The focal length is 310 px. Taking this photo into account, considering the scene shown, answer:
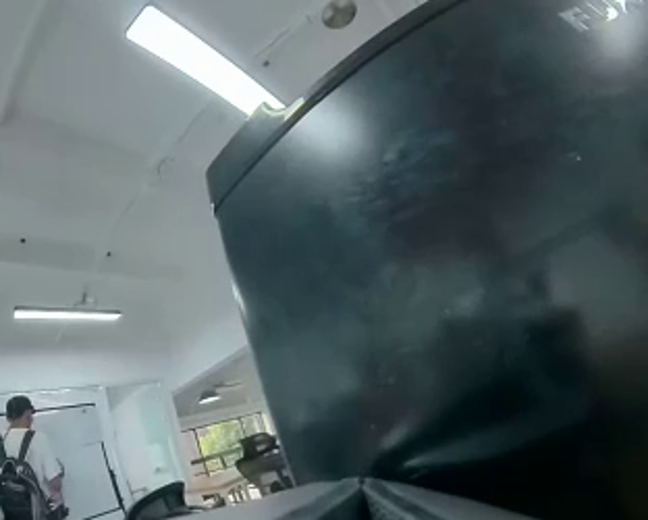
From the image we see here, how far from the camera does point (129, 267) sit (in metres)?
4.149

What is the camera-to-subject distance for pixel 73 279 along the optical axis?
382.3 cm

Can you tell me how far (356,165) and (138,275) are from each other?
4935mm

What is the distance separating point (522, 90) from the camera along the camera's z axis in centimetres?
8.7

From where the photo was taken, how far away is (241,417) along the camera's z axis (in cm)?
460.0

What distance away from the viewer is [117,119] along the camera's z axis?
2.558 meters

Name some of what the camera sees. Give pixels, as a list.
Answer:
- backpack [15, 475]

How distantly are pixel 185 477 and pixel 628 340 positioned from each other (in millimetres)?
5442

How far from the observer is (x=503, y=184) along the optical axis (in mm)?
87

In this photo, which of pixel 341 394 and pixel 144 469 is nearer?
pixel 341 394

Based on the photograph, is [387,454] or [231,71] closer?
[387,454]

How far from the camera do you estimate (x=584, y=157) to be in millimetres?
73

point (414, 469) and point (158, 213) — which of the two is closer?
point (414, 469)

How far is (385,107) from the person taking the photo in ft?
0.384

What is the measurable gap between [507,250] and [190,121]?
10.921ft

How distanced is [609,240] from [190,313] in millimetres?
5004

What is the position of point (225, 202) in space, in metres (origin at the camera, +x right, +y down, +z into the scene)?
(-0.053, -0.031, 0.169)

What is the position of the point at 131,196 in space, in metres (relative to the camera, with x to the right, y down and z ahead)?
(-2.113, -0.755, 3.302)
